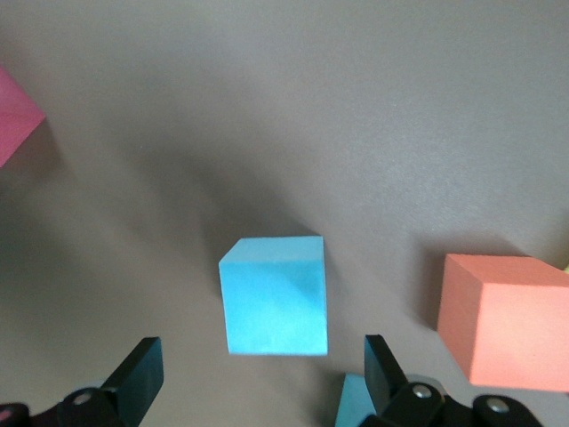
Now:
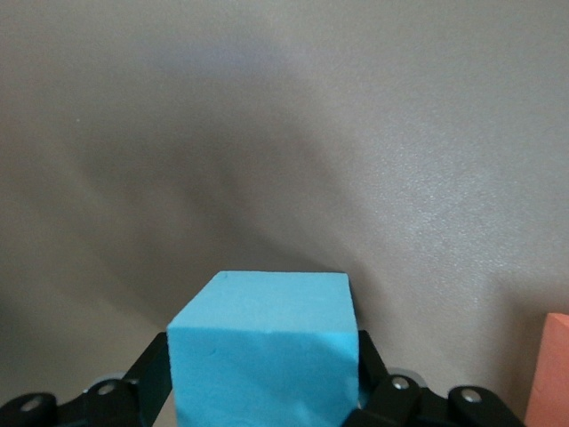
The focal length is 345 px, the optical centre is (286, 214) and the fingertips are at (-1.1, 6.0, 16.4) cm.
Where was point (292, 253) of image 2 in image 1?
[284, 225]
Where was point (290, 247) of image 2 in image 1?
[283, 221]
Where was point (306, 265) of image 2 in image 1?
[293, 232]
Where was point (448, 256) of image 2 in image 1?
[383, 222]
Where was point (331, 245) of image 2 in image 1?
[308, 219]
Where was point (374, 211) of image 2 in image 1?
[335, 195]
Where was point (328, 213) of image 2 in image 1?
[305, 198]
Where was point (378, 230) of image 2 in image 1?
[338, 208]
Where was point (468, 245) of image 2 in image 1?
[394, 214]
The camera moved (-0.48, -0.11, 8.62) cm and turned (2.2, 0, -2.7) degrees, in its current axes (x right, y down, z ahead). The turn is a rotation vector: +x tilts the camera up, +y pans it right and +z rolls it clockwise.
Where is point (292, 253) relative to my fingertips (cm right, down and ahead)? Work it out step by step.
Same point in image 1: (284, 225)
Lens distortion: small
With the camera's turn undone = (284, 225) rotated by (-2.2, 0, 2.7) degrees = (283, 238)
Parallax in y = 238 - 253 = -15 px
Pixels from centre = 238 - 214 = 24 px
Depth = (focal length * move down - pixels from centre * move ahead) / parallax = (345 * (-0.11) - 24 * 8.62) / (-15) = (-37.95 - 206.88) / (-15) = -244.83 / (-15) = 16.3 cm
Right of the camera = (x - centre x) * depth / focal length = (292 - 286) * 16.3 / 345 = 0.3 cm
Down from the camera = (y - centre y) * depth / focal length = (253 - 214) * 16.3 / 345 = 1.8 cm
Offset = (right, down, depth) - fingertips = (0.3, 1.8, 16.3) - (-1.1, 6.0, 16.4) = (1.4, -4.2, -0.1) cm
Between the fingers? no
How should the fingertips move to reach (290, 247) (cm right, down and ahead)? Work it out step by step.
Same point in image 1: (283, 221)
Lens distortion: small
With the camera's turn undone = (283, 221) rotated by (-2.2, 0, 2.7) degrees = (282, 234)
Parallax in y = 234 - 247 = -13 px
Pixels from centre = 234 - 214 = 20 px
Depth = (focal length * move down - pixels from centre * move ahead) / parallax = (345 * (-0.11) - 20 * 8.62) / (-13) = (-37.95 - 172.4) / (-13) = -210.35 / (-13) = 16.2 cm
Right of the camera = (x - centre x) * depth / focal length = (290 - 286) * 16.2 / 345 = 0.2 cm
Down from the camera = (y - centre y) * depth / focal length = (247 - 214) * 16.2 / 345 = 1.5 cm
Offset = (right, down, depth) - fingertips = (0.2, 1.5, 16.2) - (-1.1, 6.0, 16.4) = (1.3, -4.5, -0.2) cm
Between the fingers? no
